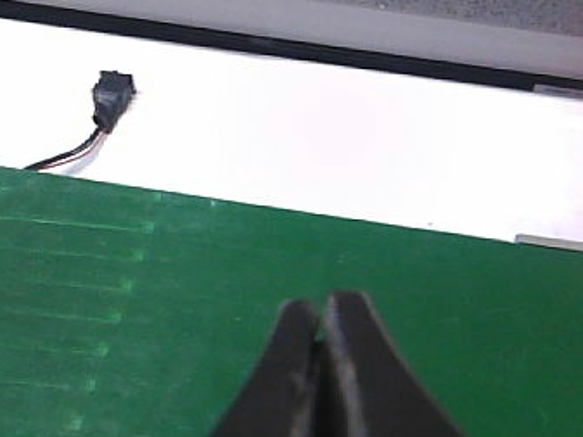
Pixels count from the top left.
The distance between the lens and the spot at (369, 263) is 36.2 cm.
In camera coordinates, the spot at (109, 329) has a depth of 34.3 cm.
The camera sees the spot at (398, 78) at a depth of 53.6 cm.
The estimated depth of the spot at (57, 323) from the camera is 34.5 cm.
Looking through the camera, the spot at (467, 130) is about 50.8 cm away.
